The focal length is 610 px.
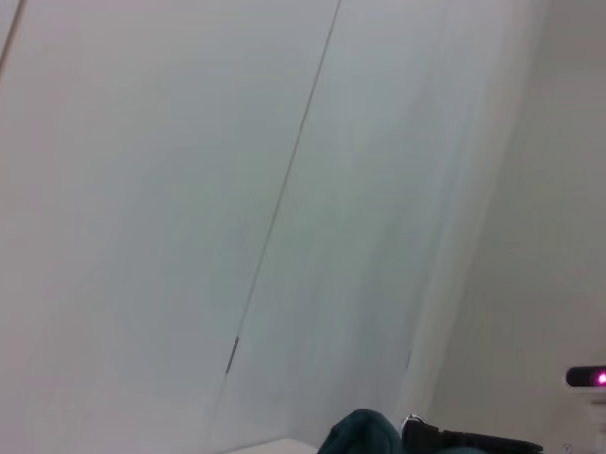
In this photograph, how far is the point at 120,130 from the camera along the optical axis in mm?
483

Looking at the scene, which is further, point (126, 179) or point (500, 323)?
point (500, 323)

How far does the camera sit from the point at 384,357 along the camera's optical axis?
1184 millimetres

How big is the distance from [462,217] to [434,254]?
0.563 ft

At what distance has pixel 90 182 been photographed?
470 millimetres

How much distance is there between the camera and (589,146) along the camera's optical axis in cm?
159.5

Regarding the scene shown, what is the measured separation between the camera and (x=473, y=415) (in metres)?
1.60

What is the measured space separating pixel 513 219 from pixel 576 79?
0.40 meters

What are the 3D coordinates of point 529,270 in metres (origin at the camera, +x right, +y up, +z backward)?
(0.586, -0.114, -1.608)

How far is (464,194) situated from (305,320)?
0.68 metres

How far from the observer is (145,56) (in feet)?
1.60

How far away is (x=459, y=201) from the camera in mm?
1368

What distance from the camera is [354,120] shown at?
822mm

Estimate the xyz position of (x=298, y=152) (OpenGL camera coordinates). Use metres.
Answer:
(-0.005, 0.089, -0.723)

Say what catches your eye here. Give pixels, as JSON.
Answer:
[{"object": "bag", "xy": [365, 445]}, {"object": "pink light", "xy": [604, 378]}]

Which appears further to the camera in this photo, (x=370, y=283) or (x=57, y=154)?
(x=370, y=283)

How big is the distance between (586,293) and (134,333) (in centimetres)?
132.3
